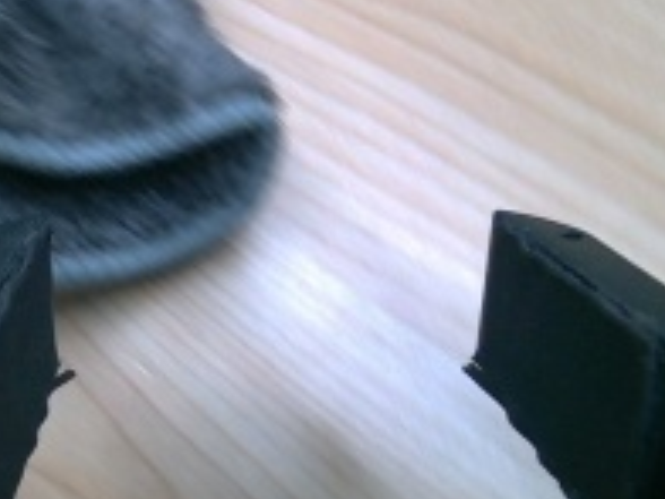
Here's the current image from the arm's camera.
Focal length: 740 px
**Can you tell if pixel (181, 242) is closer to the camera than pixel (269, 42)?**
Yes

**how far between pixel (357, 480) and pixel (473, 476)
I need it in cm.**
2.1

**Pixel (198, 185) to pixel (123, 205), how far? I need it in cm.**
1.4

